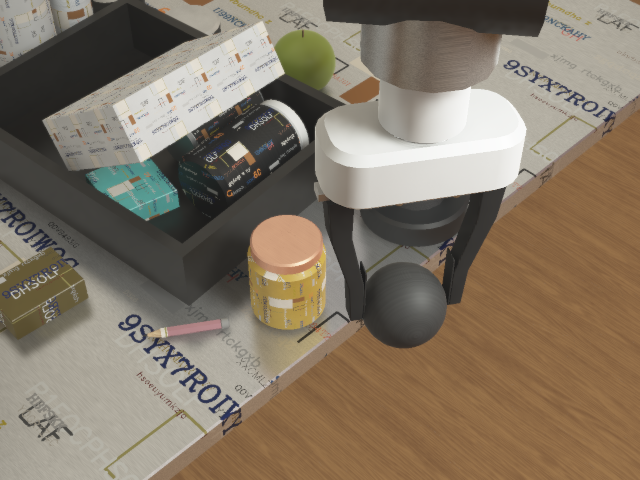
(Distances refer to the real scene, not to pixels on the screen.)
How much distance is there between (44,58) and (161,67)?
23.5 cm

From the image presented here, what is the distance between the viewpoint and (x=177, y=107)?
1.06 metres

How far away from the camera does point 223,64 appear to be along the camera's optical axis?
1101 millimetres

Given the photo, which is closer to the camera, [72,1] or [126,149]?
[126,149]

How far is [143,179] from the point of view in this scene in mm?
1172

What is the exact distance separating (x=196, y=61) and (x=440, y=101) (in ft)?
1.95

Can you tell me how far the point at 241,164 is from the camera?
44.01 inches

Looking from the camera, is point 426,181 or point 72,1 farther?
point 72,1

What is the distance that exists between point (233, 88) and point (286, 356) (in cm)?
30.1

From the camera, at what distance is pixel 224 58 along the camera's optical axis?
110.2cm

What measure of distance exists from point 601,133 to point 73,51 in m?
0.69

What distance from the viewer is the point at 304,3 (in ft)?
4.87

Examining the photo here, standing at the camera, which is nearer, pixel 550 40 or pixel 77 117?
pixel 77 117

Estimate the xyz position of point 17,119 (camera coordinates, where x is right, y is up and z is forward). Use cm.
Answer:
(-38.5, 15.3, 129.1)

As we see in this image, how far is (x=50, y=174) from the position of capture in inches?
43.96

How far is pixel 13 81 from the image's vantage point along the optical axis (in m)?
1.26

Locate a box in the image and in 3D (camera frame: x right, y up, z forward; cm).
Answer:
[136, 188], at (-21.0, 5.9, 116.1)

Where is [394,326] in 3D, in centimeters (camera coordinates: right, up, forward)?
(4.7, -5.5, 64.2)
